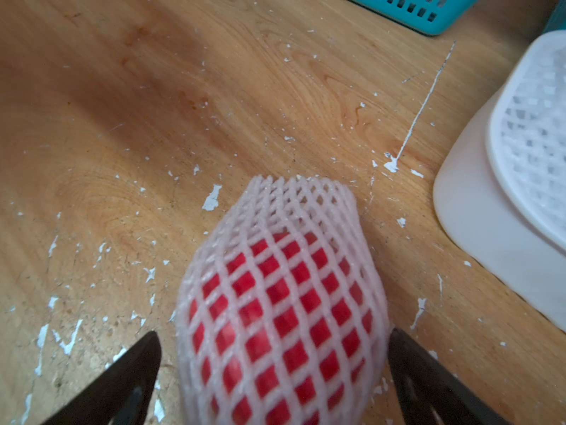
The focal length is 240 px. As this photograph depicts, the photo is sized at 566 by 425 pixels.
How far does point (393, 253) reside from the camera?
16.8cm

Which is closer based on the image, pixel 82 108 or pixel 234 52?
pixel 82 108

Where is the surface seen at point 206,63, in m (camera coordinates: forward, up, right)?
(0.205, 0.122, -0.068)

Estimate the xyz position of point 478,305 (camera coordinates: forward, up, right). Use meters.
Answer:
(0.163, -0.057, 0.129)

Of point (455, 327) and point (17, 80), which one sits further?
point (17, 80)

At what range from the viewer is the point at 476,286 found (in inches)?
6.59

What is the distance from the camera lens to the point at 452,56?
245 mm

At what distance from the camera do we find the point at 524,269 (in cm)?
13.9

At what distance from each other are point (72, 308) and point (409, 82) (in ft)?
1.003

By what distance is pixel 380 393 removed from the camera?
5.47 inches

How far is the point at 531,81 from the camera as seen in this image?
141 millimetres

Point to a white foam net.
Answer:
(282, 294)

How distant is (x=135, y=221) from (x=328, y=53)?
21.7cm

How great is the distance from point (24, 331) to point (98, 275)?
0.042 metres

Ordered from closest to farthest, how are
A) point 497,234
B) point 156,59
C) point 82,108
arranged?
point 497,234
point 82,108
point 156,59

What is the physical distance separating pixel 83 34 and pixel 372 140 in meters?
0.267

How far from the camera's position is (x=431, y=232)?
17.7 cm

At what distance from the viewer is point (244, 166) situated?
17.6cm
